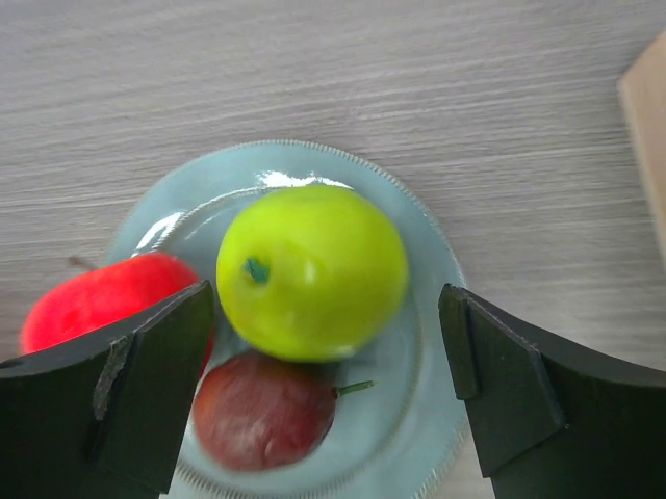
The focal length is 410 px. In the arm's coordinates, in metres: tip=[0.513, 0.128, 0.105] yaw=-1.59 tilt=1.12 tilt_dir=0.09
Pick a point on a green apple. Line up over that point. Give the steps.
Green apple: pixel (312, 270)
Where the gripper would land: (326, 298)
Error right in the image ≈ -0.004 m
Error up in the image ≈ 0.010 m
Image right, in the arm's axes = (cos(yaw), sin(yaw)) = (cos(-1.59), sin(-1.59)) = (-0.019, -1.000)
Image up, in the arm's axes = (-sin(yaw), cos(yaw)) = (1.000, -0.019)
Move = error right × image right + error up × image up = -0.004 × (-0.019, -1.000) + 0.010 × (1.000, -0.019) = (0.010, 0.004) m
New position = tip + move = (0.513, 0.128) + (0.010, 0.004) = (0.523, 0.132) m
Distance to move = √(0.010² + 0.004²) = 0.011 m
Lined up already (within 0.02 m)? 0.011 < 0.02, so yes
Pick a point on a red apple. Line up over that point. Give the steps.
Red apple: pixel (99, 296)
Where the gripper would land: (326, 298)
Error right in the image ≈ -0.092 m
Error up in the image ≈ 0.001 m
Image right, in the arm's axes = (cos(yaw), sin(yaw)) = (cos(-1.59), sin(-1.59)) = (-0.019, -1.000)
Image up, in the arm's axes = (-sin(yaw), cos(yaw)) = (1.000, -0.019)
Move = error right × image right + error up × image up = -0.092 × (-0.019, -1.000) + 0.001 × (1.000, -0.019) = (0.003, 0.092) m
New position = tip + move = (0.513, 0.128) + (0.003, 0.092) = (0.516, 0.220) m
Distance to move = √(0.003² + 0.092²) = 0.092 m
Lined up already (within 0.02 m)? 0.092 ≥ 0.02, so no
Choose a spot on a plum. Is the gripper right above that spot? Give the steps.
Plum: pixel (265, 411)
Where the gripper would land: (326, 298)
Error right in the image ≈ -0.029 m
Error up in the image ≈ -0.044 m
Image right, in the arm's axes = (cos(yaw), sin(yaw)) = (cos(-1.59), sin(-1.59)) = (-0.019, -1.000)
Image up, in the arm's axes = (-sin(yaw), cos(yaw)) = (1.000, -0.019)
Move = error right × image right + error up × image up = -0.029 × (-0.019, -1.000) + (-0.044) × (1.000, -0.019) = (-0.043, 0.030) m
New position = tip + move = (0.513, 0.128) + (-0.043, 0.030) = (0.470, 0.158) m
Distance to move = √((-0.043)² + 0.030²) = 0.052 m
Lined up (within 0.02 m)? 0.052 ≥ 0.02, so no
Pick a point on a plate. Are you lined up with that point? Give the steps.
Plate: pixel (437, 260)
Where the gripper would land: (326, 298)
Error right in the image ≈ 0.043 m
Error up in the image ≈ 0.024 m
Image right, in the arm's axes = (cos(yaw), sin(yaw)) = (cos(-1.59), sin(-1.59)) = (-0.019, -1.000)
Image up, in the arm's axes = (-sin(yaw), cos(yaw)) = (1.000, -0.019)
Move = error right × image right + error up × image up = 0.043 × (-0.019, -1.000) + 0.024 × (1.000, -0.019) = (0.023, -0.043) m
New position = tip + move = (0.513, 0.128) + (0.023, -0.043) = (0.536, 0.085) m
Distance to move = √(0.023² + (-0.043)²) = 0.049 m
Lined up (within 0.02 m)? 0.049 ≥ 0.02, so no
